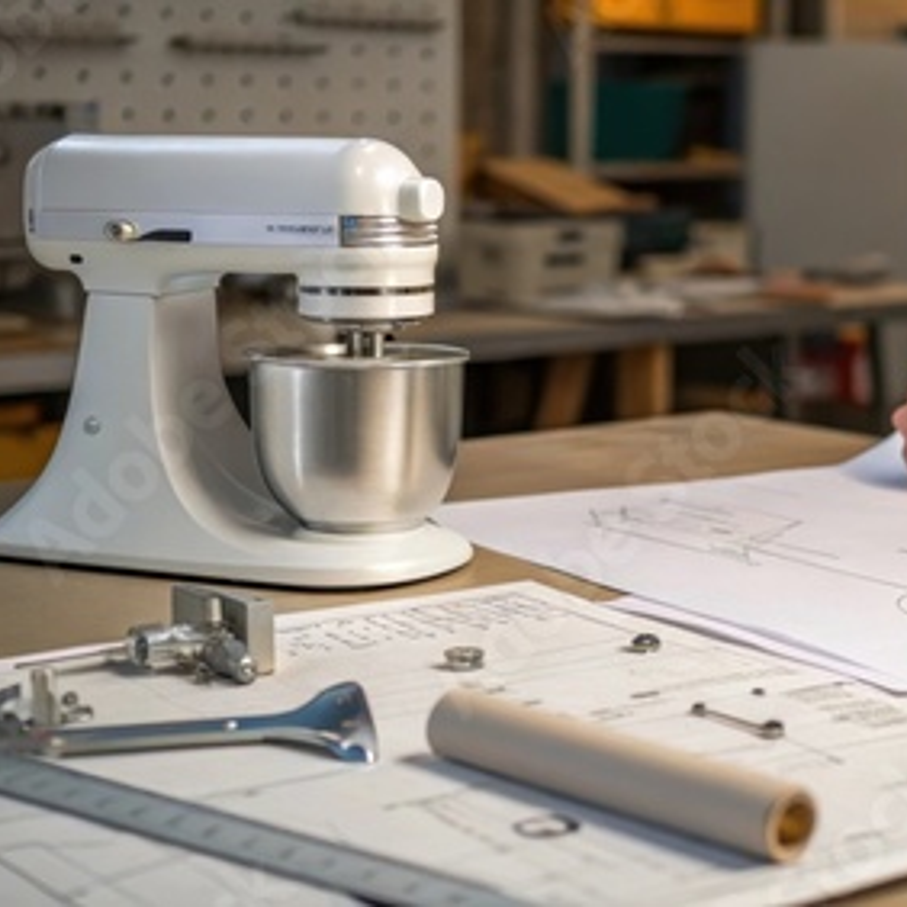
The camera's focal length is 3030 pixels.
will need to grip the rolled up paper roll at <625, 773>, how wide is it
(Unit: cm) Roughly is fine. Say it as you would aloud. Four centimetres.
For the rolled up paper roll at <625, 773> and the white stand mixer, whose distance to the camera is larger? The white stand mixer.
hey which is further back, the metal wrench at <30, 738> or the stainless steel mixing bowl The stainless steel mixing bowl.
